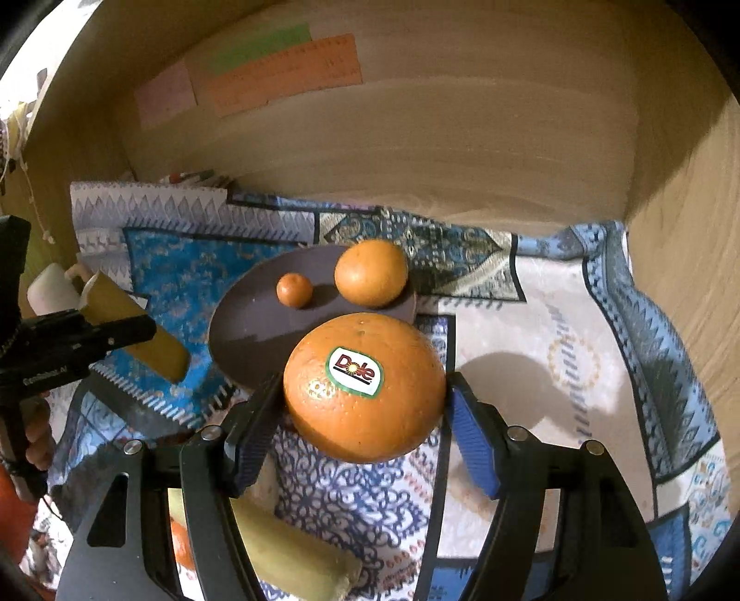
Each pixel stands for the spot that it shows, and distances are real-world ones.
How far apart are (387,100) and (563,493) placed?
0.328 meters

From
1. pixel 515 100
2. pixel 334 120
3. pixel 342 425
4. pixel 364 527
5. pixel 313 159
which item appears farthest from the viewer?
pixel 313 159

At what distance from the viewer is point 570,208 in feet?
0.823

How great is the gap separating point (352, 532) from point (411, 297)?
0.185 m

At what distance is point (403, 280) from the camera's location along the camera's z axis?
0.239 metres

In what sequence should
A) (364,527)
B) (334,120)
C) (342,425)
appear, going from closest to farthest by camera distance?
(342,425) < (364,527) < (334,120)

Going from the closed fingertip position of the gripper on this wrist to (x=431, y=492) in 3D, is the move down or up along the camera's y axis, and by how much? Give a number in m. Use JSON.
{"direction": "down", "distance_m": 0.072}

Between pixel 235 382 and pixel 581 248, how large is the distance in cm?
35.7

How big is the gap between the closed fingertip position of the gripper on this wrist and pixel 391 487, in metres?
0.075

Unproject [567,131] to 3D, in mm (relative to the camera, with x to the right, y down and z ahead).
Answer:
(212, -181, 196)

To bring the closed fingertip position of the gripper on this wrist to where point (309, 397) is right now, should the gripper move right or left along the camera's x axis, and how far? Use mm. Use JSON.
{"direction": "left", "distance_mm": 18}

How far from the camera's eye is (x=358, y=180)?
0.317 m

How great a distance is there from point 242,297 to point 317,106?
0.229m

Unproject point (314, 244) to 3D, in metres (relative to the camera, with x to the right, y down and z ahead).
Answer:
(-0.061, -0.079, 0.353)

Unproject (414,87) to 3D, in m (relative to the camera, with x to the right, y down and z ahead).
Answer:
(0.053, -0.221, 0.223)

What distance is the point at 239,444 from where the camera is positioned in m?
0.068

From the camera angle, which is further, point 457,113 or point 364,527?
point 457,113

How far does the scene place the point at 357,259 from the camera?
23.7 centimetres

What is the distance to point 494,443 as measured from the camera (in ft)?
0.220

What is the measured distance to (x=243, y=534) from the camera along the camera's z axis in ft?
0.301

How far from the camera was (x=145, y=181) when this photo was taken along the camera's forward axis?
0.387 meters

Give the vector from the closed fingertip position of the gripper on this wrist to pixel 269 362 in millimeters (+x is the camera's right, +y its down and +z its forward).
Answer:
(-78, 9, 96)

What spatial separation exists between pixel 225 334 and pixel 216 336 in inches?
0.39

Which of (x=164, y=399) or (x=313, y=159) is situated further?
(x=313, y=159)

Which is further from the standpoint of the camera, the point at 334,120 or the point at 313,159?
the point at 313,159

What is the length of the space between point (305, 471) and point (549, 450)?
14.7cm

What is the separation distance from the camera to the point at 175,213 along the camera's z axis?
0.893 feet
